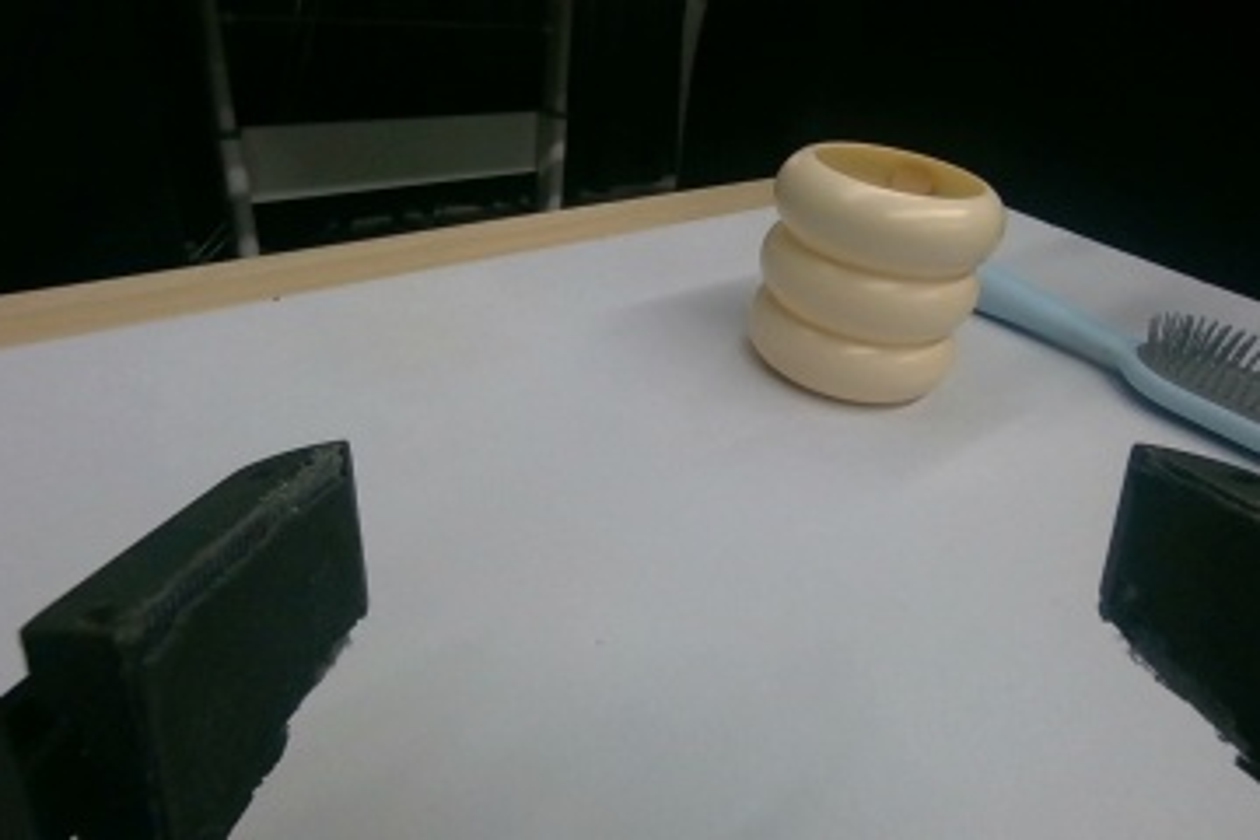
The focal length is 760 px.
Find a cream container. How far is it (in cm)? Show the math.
Pixel: (876, 267)
Edges: (759, 250), (978, 299)
Span in pixels = √((978 − 759)² + (299 − 250)²) = 224 px
True span ≈ 10.1 cm
Distance = focal length × true span ÷ span in pixels = 760 × 10.1 ÷ 224 = 34.3 cm
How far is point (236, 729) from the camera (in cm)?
6.4
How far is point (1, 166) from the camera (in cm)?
113.3
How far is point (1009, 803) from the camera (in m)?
0.203
